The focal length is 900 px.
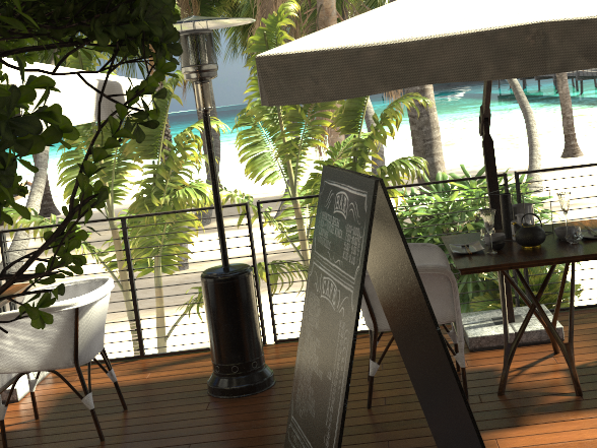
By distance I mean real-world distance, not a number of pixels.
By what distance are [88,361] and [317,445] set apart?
197cm

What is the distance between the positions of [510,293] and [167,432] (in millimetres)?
2287

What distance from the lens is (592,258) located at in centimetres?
438

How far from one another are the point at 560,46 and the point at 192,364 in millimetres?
3447

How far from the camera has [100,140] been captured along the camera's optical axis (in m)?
11.4

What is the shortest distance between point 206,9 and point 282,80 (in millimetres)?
28796

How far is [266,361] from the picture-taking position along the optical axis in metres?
5.89

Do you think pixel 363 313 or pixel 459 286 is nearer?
pixel 363 313

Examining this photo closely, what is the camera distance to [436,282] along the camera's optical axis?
15.2ft

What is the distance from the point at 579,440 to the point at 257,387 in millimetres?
1946

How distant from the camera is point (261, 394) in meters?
5.26

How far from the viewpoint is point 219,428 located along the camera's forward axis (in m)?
4.84

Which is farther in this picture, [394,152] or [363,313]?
[394,152]

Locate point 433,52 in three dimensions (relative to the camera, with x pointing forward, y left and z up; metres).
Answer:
(3.62, -0.55, 0.70)

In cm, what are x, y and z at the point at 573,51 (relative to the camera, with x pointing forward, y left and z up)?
(359, -112, 71)

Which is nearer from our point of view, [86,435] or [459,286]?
[86,435]

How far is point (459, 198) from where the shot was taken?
11.7 metres

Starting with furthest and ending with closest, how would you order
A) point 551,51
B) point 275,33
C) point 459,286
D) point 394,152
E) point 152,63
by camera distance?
point 394,152
point 152,63
point 275,33
point 459,286
point 551,51

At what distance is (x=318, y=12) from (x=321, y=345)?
1620cm

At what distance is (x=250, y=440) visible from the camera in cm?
461

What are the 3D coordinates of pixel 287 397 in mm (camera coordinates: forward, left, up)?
(5154, 56, -977)

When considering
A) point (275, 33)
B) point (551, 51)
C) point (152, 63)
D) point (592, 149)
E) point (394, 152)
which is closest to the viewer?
point (551, 51)

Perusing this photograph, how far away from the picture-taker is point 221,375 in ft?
17.5
